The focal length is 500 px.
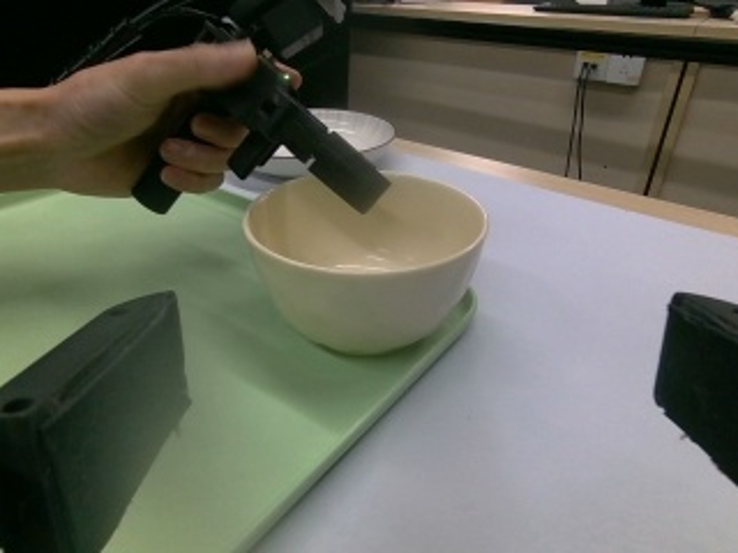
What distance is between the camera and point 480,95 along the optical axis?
5.250 feet

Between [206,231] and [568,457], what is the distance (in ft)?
0.929

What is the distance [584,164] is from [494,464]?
58.28 inches

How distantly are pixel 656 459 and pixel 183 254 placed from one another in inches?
11.65

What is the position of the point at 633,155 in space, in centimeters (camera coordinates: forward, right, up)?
(140.5, 74.9, 34.3)

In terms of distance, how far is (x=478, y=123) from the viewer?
1640 millimetres

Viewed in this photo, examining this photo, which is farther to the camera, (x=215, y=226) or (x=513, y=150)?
(x=513, y=150)

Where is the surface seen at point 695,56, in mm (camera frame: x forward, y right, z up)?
(1095, 725, 490)

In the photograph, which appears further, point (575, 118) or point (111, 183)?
point (575, 118)

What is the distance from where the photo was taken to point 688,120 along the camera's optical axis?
1309 mm

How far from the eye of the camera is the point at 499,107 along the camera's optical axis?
157.9 centimetres

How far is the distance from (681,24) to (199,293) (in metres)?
1.250

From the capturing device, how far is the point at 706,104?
127.1 cm

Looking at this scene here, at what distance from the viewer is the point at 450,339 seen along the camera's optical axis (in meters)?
0.254

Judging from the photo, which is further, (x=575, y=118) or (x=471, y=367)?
(x=575, y=118)

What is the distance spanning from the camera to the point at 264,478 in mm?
197

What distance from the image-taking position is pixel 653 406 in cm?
23.0

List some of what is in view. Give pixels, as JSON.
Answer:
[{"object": "bowl", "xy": [367, 270]}]
